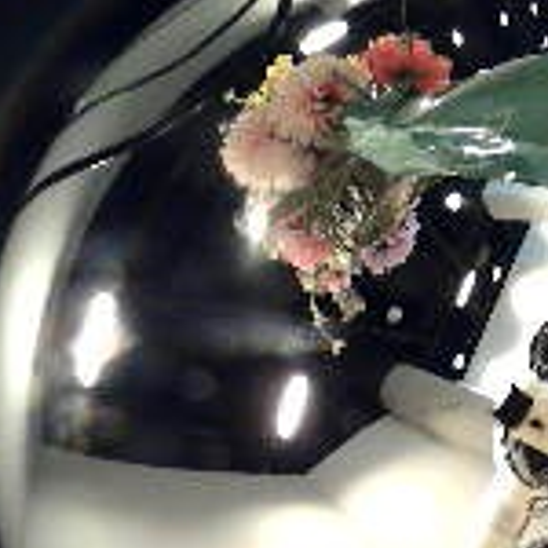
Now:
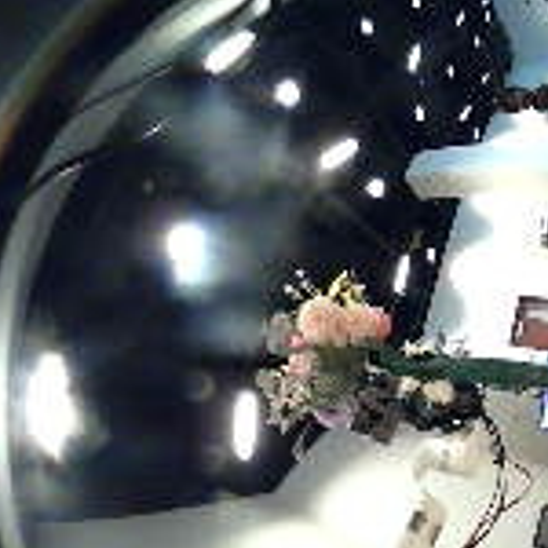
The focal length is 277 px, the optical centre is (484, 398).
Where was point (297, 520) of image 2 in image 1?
[324, 506]
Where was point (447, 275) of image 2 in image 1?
[508, 299]
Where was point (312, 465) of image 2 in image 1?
[348, 457]
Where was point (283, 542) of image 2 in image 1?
[305, 526]
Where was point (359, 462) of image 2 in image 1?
[395, 463]
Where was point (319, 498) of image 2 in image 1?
[349, 491]
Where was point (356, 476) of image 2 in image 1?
[389, 477]
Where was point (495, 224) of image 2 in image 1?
out of view
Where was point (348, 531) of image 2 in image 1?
[372, 529]
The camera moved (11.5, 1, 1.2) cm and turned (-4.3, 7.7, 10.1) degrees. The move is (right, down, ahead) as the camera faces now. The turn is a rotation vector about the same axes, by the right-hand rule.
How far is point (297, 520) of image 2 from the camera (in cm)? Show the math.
Match in image 1: (324, 506)
Lens distortion: too large to triangulate
Depth ≈ 208.0 cm
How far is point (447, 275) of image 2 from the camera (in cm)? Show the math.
Match in image 1: (508, 299)
Lens distortion: too large to triangulate
Depth ≈ 508.4 cm
